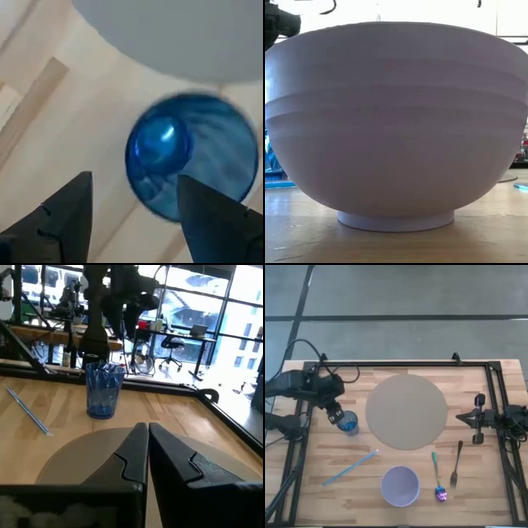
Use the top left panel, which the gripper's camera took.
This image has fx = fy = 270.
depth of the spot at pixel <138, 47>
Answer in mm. I'd estimate 283 millimeters.
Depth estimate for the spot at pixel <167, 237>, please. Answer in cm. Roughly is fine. 30 centimeters from the camera.
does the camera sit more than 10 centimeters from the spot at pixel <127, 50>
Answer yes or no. Yes.
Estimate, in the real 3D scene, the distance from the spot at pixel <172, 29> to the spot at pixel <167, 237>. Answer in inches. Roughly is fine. I get 9 inches.
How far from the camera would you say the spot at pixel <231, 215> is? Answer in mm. It's 72 millimeters away.
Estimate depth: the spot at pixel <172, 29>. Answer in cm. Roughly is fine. It's 28 centimeters away.
